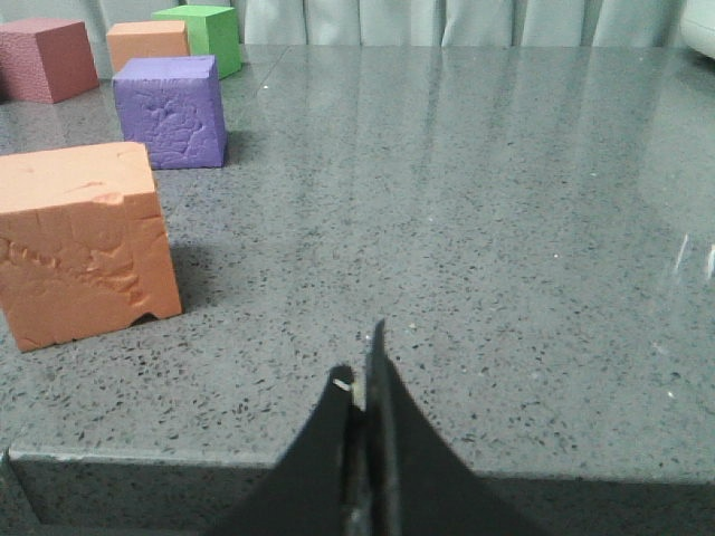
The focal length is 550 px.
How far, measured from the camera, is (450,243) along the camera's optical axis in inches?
11.33

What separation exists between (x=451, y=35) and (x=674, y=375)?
0.588m

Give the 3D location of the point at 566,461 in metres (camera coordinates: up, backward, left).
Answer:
(-0.065, -0.175, -0.067)

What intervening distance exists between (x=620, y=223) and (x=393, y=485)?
27.8cm

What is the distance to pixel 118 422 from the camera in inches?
7.41

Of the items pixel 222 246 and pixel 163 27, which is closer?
pixel 222 246

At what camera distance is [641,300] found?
0.246 meters

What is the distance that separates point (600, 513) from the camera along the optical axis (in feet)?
0.575

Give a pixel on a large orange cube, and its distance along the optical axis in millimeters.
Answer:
(82,249), 206 millimeters

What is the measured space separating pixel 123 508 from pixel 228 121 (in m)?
0.336

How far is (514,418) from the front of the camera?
18.9cm

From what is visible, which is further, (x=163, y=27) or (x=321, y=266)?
(x=163, y=27)

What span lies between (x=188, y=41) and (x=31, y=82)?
141 mm

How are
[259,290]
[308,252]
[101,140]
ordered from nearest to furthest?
[259,290] → [308,252] → [101,140]

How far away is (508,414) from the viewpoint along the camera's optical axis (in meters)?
0.191

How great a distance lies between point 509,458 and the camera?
0.576ft

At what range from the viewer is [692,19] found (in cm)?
60.1

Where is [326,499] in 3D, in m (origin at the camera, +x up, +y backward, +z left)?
(-0.030, -0.068, 0.003)
